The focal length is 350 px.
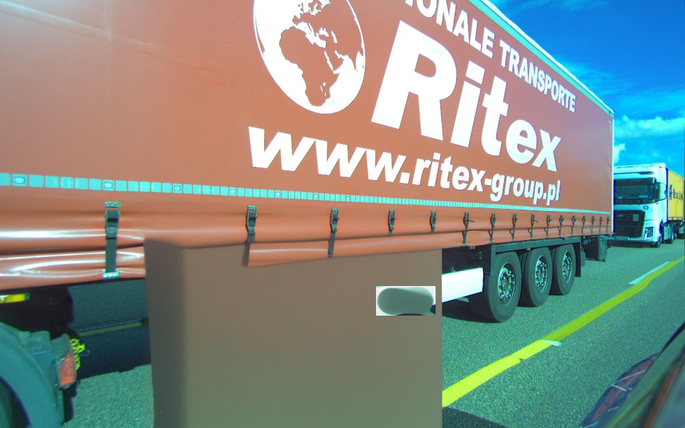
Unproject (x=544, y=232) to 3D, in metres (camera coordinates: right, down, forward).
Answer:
(3.27, 0.35, 5.59)

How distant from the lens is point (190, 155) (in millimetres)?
2440

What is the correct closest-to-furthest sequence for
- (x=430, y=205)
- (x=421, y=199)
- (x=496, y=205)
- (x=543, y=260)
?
1. (x=421, y=199)
2. (x=430, y=205)
3. (x=496, y=205)
4. (x=543, y=260)

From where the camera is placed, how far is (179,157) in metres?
2.41

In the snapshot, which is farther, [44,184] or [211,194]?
[211,194]

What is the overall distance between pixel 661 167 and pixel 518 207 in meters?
17.1

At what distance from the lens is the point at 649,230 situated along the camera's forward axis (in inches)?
631

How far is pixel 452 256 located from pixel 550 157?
253 cm

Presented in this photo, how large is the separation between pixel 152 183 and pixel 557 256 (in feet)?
22.2

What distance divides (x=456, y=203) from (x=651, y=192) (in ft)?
58.4

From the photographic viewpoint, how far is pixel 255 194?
2.26 meters

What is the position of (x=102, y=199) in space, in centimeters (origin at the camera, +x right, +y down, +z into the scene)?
(-138, -6, 208)

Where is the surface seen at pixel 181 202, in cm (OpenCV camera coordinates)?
(-107, -5, 242)

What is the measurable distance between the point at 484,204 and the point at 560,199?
2.56m

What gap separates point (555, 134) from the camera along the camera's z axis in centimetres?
581

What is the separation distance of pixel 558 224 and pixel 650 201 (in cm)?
1456

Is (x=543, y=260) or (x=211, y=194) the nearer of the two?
(x=211, y=194)

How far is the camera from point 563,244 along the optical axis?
6.43 m

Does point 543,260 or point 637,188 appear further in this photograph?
point 637,188

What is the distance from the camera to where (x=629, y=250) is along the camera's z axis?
14.6m

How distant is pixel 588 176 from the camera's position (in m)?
6.93

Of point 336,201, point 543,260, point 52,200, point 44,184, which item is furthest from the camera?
point 543,260

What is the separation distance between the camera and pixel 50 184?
1.57 metres
